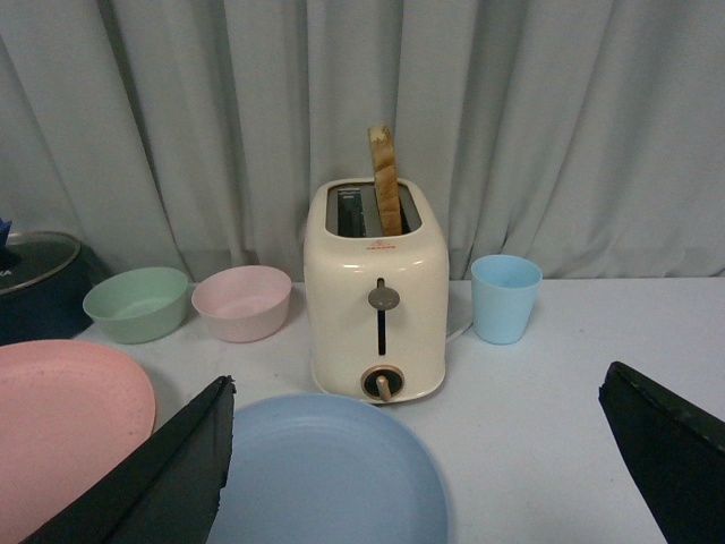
depth reading for the spot at pixel 111,52 (centimetres) = 46.3
the spot at pixel 513,360 z-depth (centimetres) = 49.3
distance from camera to the spot at pixel 154,266 (centimetres) = 61.4
the spot at pixel 468,524/the spot at pixel 249,49 closer to camera = spot at pixel 468,524
the spot at pixel 31,320 z-depth (centimetres) = 49.9
camera depth of the spot at pixel 393,74 (centimetres) = 48.3
